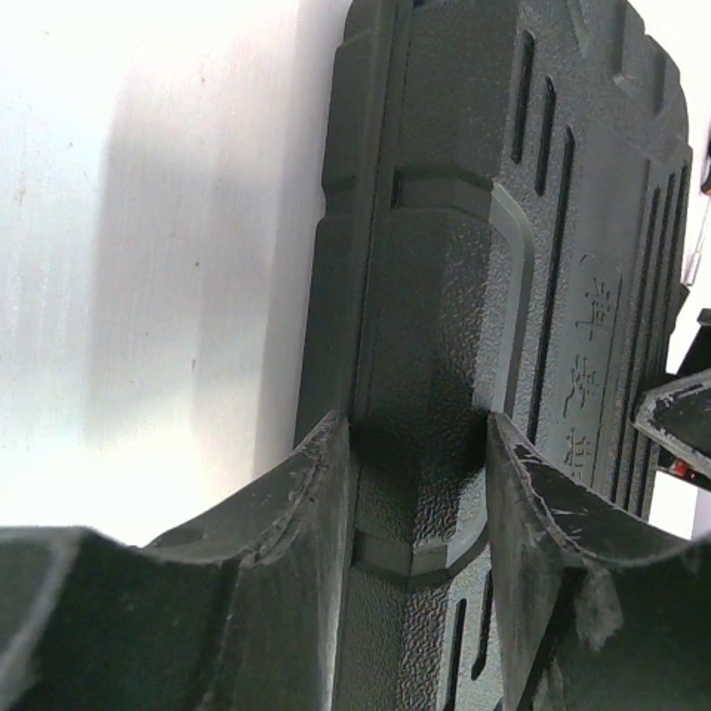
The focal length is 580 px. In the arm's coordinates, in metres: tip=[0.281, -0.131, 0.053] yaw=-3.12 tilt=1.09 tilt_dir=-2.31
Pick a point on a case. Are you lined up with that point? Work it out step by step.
Case: pixel (539, 222)
Going straight down, the gripper lands at: (416, 428)
Gap right in the image ≈ 0.031 m
Gap up in the image ≈ 0.052 m
Image right, in the arm's axes = (cos(yaw), sin(yaw)) = (cos(-3.12), sin(-3.12)) = (-1.000, -0.022)
Image up, in the arm's axes = (-sin(yaw), cos(yaw)) = (0.022, -1.000)
Move = gap right × image right + gap up × image up = 0.031 × (-1.000, -0.022) + 0.052 × (0.022, -1.000) = (-0.030, -0.053) m
New position = tip + move = (0.281, -0.131) + (-0.030, -0.053) = (0.251, -0.184) m
Length of the move = √((-0.030)² + (-0.053)²) = 0.061 m
Lined up (within 0.02 m)? 0.061 ≥ 0.02, so no
